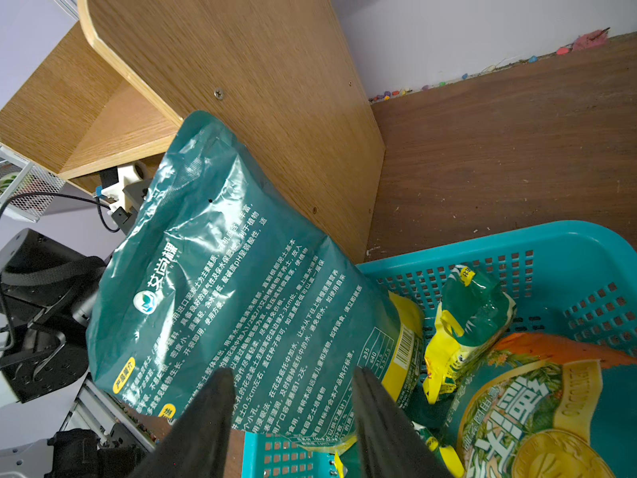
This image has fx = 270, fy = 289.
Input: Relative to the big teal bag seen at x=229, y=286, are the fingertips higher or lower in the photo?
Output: In the photo, the fingertips appear lower than the big teal bag seen at x=229, y=286.
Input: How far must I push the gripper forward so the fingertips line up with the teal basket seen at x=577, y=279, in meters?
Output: The remaining forward travel before the fingers are even with the teal basket seen at x=577, y=279 is 0.139 m.
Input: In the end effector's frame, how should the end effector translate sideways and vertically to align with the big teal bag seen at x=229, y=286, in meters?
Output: The sideways and vertical offset from the gripper's axis to the big teal bag seen at x=229, y=286 is 0.044 m left and 0.033 m down.
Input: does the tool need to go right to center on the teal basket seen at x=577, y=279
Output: yes
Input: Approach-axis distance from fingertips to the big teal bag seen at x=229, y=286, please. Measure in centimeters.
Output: The forward offset of the big teal bag seen at x=229, y=286 from the gripper's fingertips along the gripper's pointing direction is 9.8 cm.
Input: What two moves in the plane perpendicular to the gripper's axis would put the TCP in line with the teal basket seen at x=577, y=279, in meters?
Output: Aligning the claw with the teal basket seen at x=577, y=279 in the gripper frame takes 0.261 m right and 0.056 m down.
